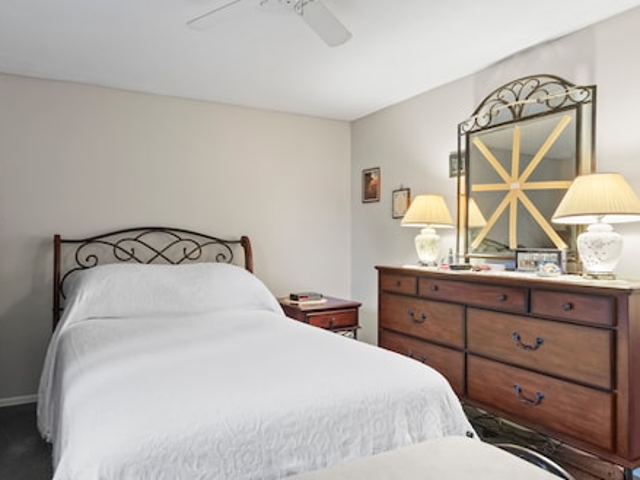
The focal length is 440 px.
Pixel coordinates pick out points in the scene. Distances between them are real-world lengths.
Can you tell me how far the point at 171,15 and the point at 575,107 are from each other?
2322 mm

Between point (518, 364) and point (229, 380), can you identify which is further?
point (518, 364)

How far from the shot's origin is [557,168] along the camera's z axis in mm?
2800

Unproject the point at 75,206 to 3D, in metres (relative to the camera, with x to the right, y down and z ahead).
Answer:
(-1.86, -0.26, 3.12)

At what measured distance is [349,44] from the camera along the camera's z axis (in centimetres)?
275

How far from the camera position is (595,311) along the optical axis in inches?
85.1

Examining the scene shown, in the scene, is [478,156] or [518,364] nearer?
[518,364]

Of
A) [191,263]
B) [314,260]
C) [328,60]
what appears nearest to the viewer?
[328,60]

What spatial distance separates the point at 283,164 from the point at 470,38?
1.89 m

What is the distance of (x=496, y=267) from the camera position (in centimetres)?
310

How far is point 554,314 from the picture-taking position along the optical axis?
2311 mm

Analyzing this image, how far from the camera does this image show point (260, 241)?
395 cm

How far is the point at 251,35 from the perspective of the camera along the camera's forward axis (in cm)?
255

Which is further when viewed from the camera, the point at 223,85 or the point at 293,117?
the point at 293,117

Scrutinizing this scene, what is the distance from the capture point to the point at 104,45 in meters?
2.57

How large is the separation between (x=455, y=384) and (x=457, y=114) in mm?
1922

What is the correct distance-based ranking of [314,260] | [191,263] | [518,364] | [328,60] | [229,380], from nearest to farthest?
[229,380] < [518,364] < [328,60] < [191,263] < [314,260]

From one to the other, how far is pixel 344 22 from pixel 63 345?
2320 millimetres

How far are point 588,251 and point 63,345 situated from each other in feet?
8.85

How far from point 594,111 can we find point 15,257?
3.79 metres

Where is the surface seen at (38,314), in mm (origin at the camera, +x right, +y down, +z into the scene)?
(-2080, 550, 2997)

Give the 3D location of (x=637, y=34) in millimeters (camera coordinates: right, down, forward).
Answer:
(1601, -1052, 2498)

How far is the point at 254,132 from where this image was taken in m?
3.92
